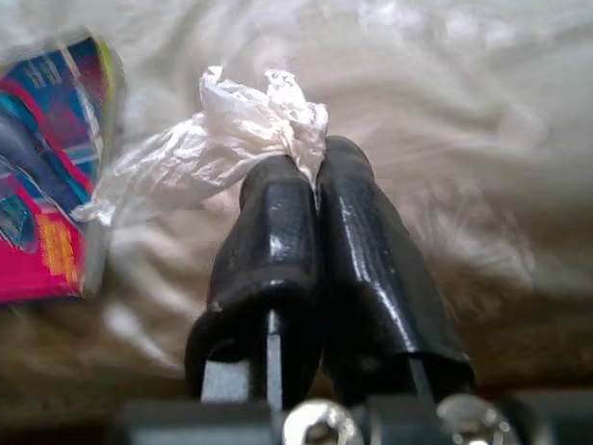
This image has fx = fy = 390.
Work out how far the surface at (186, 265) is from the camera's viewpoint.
about 19.7 cm
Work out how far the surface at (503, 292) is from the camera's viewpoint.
about 19.5 cm
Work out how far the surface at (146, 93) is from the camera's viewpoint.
about 24.3 cm
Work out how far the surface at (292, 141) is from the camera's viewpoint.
about 9.1 cm
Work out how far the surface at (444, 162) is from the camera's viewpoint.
about 19.3 cm
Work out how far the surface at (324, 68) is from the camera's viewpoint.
about 23.0 cm
